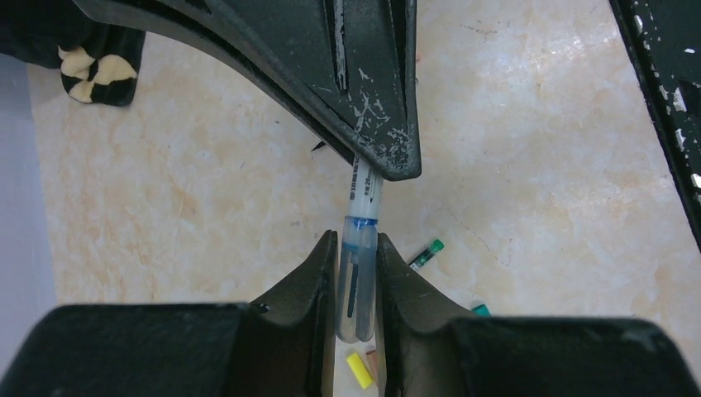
What is the Euclidean distance between point (555,207) and point (304,120), in inches? Round it. I get 9 inches.
If I'm looking through this camera, how far away is point (304,120), in inches? Round it. 5 inches.
I'm trying to figure out if point (184,172) or point (555,207) is closer to the camera. Which? Point (555,207) is closer to the camera.
Is point (225,217) nearer to the camera than point (74,91), or the other way round? The nearer one is point (225,217).
Let me know the depth of point (572,249). Use inches. Round it. It's 11 inches away.
